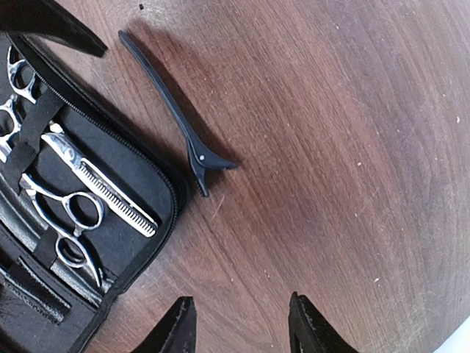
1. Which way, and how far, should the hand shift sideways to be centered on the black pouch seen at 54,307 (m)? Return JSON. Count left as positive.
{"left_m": 0.136}
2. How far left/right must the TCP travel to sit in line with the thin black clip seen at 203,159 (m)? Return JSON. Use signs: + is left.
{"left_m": 0.021}
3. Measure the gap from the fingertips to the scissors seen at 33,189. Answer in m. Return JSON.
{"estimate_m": 0.145}
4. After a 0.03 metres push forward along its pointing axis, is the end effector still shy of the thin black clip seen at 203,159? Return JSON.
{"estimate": true}
